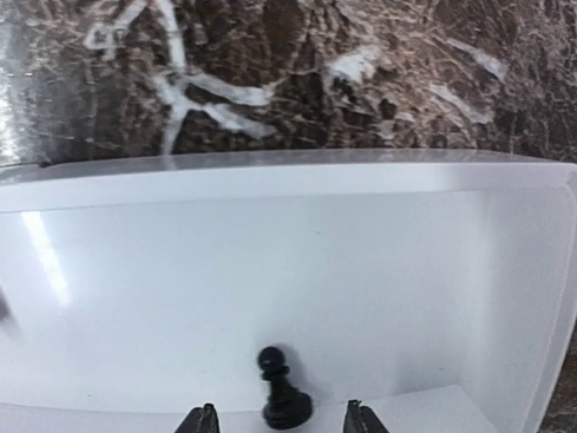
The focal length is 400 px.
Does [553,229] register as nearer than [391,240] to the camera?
Yes

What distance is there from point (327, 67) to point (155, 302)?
0.081m

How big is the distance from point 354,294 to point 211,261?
4.2cm

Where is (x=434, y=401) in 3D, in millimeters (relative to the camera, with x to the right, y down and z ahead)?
(49, 62, 120)

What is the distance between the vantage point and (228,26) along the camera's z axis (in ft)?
0.322

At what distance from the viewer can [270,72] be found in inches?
4.03

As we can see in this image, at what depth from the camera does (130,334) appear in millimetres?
110

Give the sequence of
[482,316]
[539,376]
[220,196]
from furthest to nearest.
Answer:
1. [482,316]
2. [539,376]
3. [220,196]

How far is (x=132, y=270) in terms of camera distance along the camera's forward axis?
0.106 meters

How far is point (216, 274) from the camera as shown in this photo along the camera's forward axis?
0.356ft

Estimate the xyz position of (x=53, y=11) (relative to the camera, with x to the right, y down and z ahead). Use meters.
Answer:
(-0.066, -0.058, 0.090)

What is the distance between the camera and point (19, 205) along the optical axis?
0.206 feet

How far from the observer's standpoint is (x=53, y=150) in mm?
99

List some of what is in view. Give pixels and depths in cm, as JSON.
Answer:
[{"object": "marble table", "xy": [385, 31], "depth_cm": 10.3}, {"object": "white tray", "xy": [528, 290], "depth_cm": 9.5}, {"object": "black pawn", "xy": [283, 391], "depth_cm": 11.3}]

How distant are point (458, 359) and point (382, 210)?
0.062 metres

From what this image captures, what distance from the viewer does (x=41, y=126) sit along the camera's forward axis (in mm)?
98

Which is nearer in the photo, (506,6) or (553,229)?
(553,229)

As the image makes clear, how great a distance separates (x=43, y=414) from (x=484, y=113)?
0.575 ft
